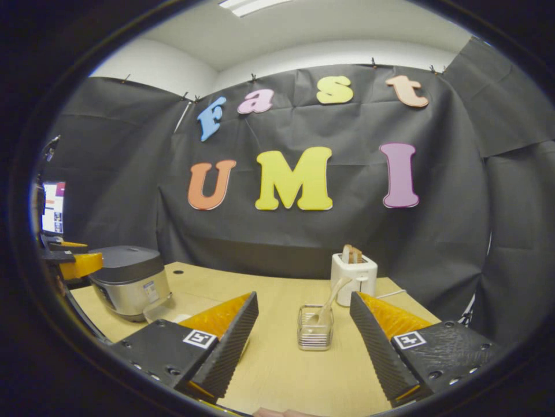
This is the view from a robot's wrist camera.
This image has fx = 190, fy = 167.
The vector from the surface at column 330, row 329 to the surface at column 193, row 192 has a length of 102.1 cm.
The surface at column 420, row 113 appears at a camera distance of 57.9 cm.
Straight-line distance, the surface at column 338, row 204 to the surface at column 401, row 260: 38.0 cm.
